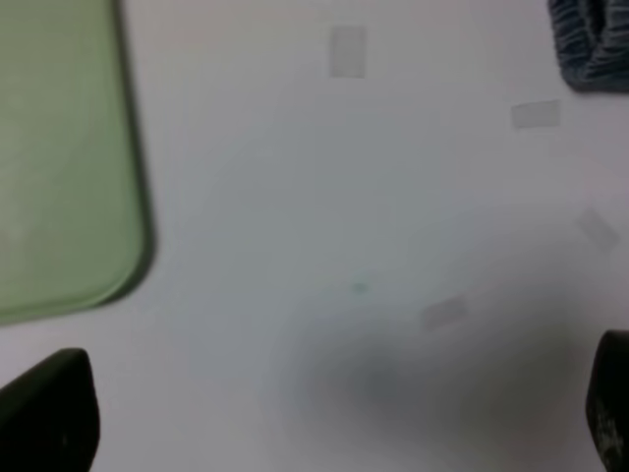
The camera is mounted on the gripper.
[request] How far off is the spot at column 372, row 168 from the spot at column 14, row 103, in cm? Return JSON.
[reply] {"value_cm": 18.8}
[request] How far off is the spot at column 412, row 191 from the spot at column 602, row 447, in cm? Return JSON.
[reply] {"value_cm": 25.9}
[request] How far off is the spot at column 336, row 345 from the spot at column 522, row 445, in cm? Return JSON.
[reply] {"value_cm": 23.2}
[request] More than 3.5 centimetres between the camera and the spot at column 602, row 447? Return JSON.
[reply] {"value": true}
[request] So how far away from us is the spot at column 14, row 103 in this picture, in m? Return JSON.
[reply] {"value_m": 0.303}
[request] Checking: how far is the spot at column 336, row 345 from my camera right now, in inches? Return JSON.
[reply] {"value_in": 12.8}
